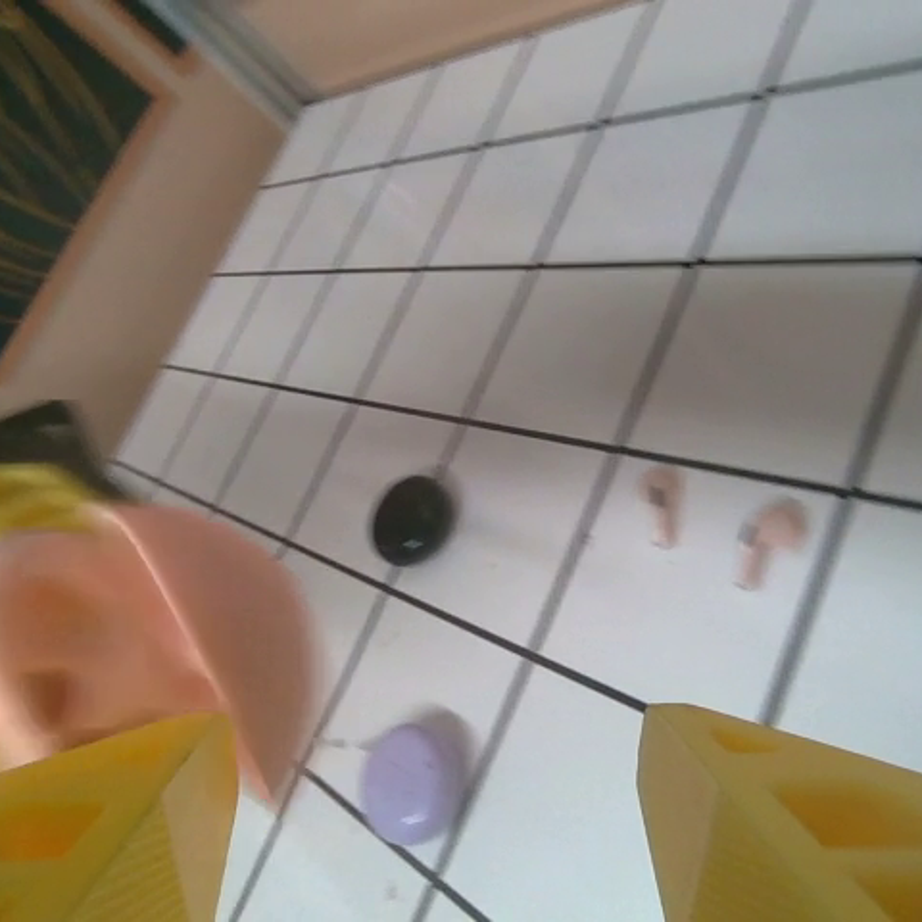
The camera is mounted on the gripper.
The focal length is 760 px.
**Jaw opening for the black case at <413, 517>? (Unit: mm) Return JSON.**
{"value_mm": 46}

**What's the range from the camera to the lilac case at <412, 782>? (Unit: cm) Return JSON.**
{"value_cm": 32.4}

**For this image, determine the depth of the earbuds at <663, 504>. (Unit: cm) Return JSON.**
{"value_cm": 31.6}

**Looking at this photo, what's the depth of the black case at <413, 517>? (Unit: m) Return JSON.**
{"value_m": 0.387}

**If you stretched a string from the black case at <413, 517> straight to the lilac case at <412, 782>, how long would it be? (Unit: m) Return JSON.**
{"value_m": 0.126}

